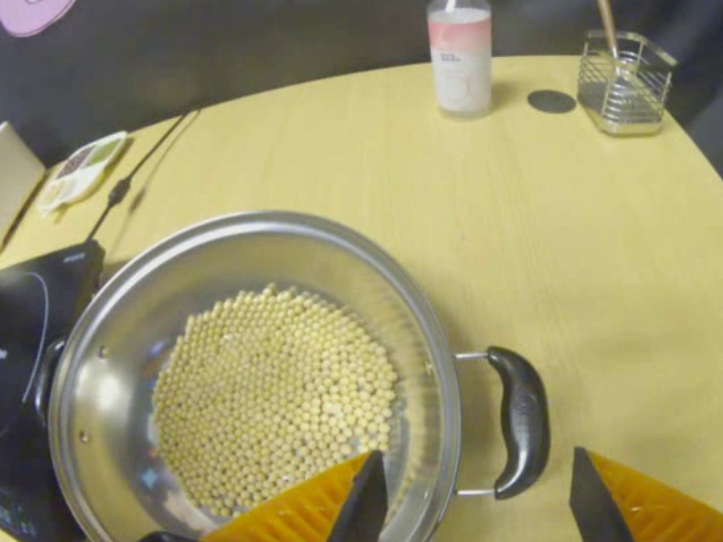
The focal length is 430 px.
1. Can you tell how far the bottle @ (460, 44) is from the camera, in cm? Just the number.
33.8
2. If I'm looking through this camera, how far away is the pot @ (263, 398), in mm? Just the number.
277
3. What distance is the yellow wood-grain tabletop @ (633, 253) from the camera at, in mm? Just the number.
274
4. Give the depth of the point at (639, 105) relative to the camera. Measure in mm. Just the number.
321
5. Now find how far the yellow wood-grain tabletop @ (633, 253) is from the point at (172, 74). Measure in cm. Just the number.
64.5
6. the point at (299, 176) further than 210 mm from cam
Yes.
